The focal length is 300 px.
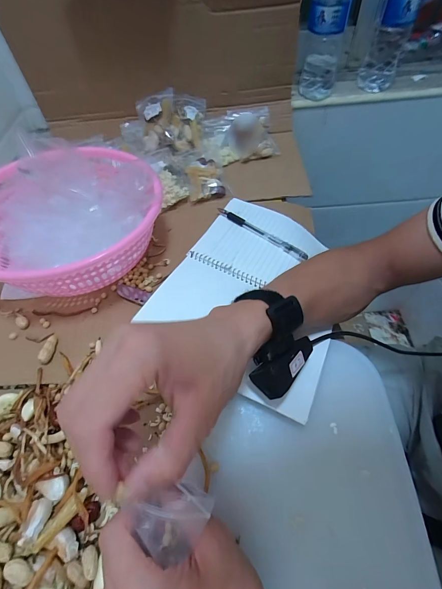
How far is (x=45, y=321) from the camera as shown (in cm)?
37.8

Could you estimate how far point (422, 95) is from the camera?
1.917 feet

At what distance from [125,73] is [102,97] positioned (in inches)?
2.73

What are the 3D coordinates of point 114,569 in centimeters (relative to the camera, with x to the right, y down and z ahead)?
(-6.3, 16.4, 17.9)

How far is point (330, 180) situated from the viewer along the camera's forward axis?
28.72 inches

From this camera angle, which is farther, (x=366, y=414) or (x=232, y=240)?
(x=232, y=240)

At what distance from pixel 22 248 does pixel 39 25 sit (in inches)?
14.63

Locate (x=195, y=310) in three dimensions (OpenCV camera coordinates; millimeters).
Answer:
(-31, 20, 367)

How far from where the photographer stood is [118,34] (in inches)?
19.69

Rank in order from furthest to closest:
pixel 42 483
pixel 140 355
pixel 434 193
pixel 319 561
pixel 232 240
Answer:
pixel 434 193
pixel 232 240
pixel 42 483
pixel 319 561
pixel 140 355

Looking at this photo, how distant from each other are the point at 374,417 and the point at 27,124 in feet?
2.52

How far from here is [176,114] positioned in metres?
0.55

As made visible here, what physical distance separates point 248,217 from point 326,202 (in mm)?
422

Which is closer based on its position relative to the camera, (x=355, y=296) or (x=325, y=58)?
(x=355, y=296)

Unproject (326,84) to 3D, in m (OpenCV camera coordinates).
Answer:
(0.208, -0.412, 0.576)

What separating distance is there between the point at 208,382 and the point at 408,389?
1.486ft

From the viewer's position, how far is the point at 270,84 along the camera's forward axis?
0.56 meters

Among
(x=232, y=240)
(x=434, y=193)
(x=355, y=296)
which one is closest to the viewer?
(x=355, y=296)

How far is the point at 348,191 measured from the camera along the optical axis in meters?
0.76

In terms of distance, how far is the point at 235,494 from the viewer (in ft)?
0.86

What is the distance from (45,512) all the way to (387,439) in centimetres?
31.4

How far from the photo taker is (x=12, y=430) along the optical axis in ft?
1.00

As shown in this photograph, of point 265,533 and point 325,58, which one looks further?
point 325,58
